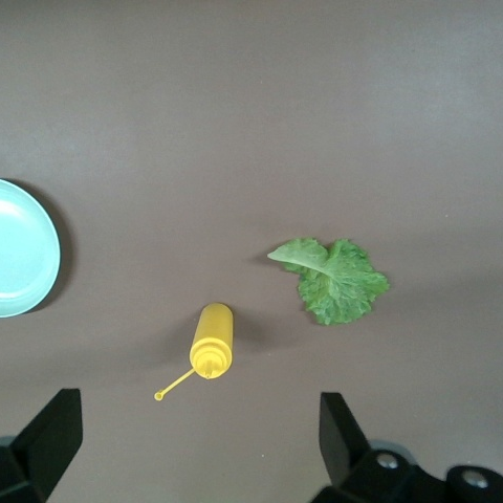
<question>In a left-right flipped copy of this picture, which side would the green lettuce leaf be on relative to the yellow squeeze bottle at (211, 355), left or right?</question>
<answer>Left.</answer>
<question>A tray lid slides in from the camera's right side. Which is hidden first: the green lettuce leaf or the yellow squeeze bottle at (211, 355)?</question>
<answer>The green lettuce leaf.</answer>
